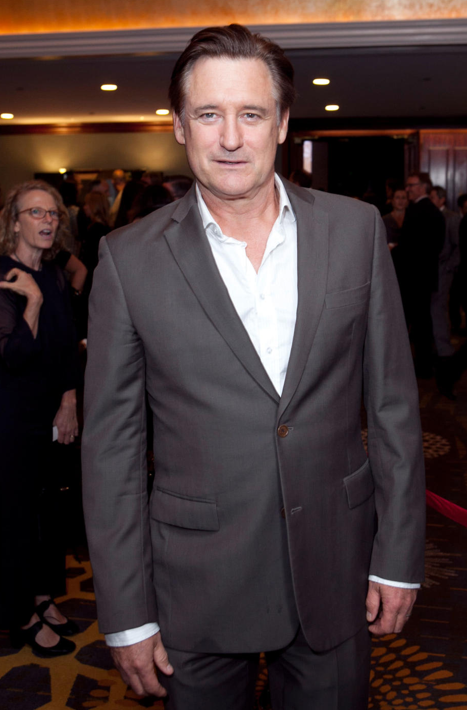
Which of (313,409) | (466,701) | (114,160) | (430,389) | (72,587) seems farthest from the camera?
(114,160)

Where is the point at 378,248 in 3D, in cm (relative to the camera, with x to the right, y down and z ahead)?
(27, -20, 137)

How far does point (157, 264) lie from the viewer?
4.21 feet

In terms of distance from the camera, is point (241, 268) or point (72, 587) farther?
point (72, 587)

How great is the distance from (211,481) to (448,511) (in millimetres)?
1166

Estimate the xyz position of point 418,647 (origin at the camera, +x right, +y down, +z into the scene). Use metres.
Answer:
(0.70, 1.12, 2.77)

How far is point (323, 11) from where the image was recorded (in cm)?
670

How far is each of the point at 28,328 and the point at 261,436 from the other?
5.26 ft

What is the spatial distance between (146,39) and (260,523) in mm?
6397

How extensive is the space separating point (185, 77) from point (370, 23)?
591 cm

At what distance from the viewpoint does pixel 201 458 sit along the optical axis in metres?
1.27

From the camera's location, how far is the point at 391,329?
53.2 inches

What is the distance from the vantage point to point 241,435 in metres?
1.26

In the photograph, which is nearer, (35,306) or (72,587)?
(35,306)

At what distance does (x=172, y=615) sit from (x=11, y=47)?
22.8 ft

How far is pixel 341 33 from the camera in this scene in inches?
259

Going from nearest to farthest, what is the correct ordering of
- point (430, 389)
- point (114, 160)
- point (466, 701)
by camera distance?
point (466, 701), point (430, 389), point (114, 160)

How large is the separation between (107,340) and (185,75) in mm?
494

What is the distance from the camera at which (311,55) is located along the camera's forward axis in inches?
276

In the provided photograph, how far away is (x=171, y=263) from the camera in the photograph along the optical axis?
4.22ft

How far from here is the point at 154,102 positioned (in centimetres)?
1050

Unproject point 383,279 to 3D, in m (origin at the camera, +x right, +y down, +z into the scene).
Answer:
(0.28, -0.14, 1.35)

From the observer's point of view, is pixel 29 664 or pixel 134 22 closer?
pixel 29 664
